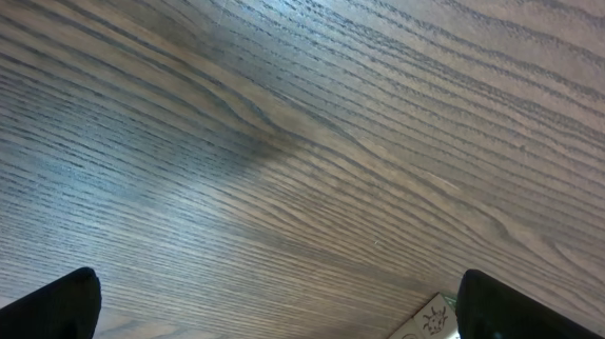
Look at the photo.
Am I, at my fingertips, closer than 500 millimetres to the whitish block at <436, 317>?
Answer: Yes.
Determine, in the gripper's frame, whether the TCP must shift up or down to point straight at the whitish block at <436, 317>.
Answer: Down.
